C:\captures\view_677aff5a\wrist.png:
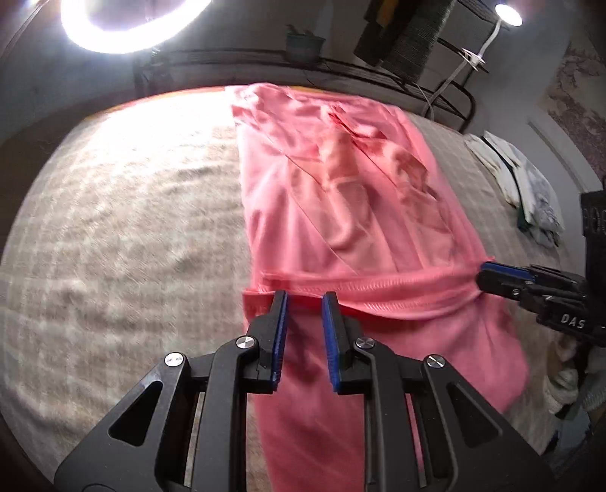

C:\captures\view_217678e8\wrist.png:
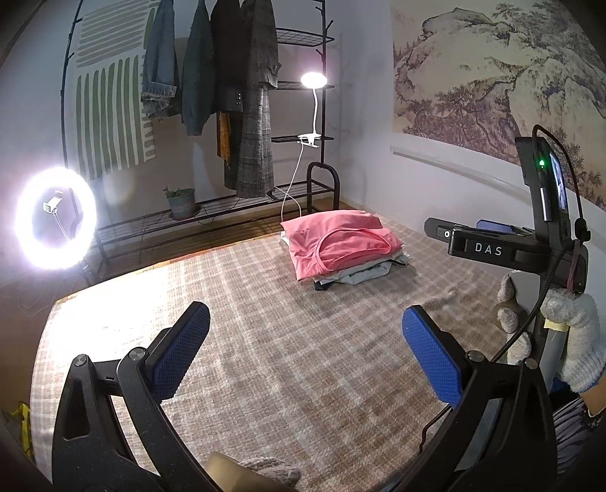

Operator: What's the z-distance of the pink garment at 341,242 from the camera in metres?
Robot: Measured from the camera, the pink garment at 341,242 is 0.522 meters away.
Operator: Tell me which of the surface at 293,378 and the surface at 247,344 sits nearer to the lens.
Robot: From the camera's viewpoint, the closer of the surface at 293,378 and the surface at 247,344 is the surface at 293,378.
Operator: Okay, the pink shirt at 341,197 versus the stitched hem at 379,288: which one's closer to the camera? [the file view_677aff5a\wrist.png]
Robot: Checking the pink shirt at 341,197 against the stitched hem at 379,288, the one with less depth is the stitched hem.
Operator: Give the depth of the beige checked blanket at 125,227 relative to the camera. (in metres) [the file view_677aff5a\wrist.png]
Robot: The camera sees the beige checked blanket at 125,227 at a depth of 0.150 meters.
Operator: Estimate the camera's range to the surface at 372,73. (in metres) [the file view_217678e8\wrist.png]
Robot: The depth of the surface at 372,73 is 1.165 meters.
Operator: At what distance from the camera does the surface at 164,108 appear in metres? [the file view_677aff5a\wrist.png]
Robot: The estimated depth of the surface at 164,108 from the camera is 0.249 meters.
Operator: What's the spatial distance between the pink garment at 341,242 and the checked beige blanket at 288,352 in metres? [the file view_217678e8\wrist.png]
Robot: The straight-line distance between the pink garment at 341,242 and the checked beige blanket at 288,352 is 0.273 meters.
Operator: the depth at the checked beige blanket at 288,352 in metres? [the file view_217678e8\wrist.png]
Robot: The distance from the camera to the checked beige blanket at 288,352 is 0.345 meters.
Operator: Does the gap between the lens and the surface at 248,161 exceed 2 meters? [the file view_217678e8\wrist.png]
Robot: No
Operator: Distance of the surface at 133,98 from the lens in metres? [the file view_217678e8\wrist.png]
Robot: Along the camera's viewing axis, the surface at 133,98 is 0.668 meters out.
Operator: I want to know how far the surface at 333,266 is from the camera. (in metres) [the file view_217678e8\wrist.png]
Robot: The surface at 333,266 appears at a camera distance of 0.470 meters.
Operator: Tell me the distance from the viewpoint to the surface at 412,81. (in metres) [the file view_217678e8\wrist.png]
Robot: The depth at the surface at 412,81 is 0.943 meters.
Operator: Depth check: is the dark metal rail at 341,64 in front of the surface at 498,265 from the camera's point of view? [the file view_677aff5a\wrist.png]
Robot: No
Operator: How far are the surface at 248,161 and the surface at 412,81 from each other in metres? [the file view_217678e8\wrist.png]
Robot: The Euclidean distance from the surface at 248,161 to the surface at 412,81 measures 0.971 meters.
